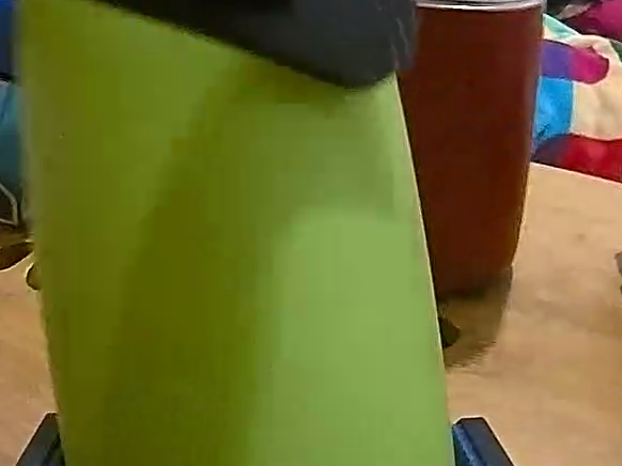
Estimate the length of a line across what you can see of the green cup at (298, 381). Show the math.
Real span ≈ 5.7 cm
Edges: (59, 415), (442, 362)
Span in the image = √((442 − 59)² + (415 − 362)²) = 387 px
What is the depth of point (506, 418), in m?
0.187
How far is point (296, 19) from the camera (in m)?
0.075
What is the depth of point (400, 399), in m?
0.089
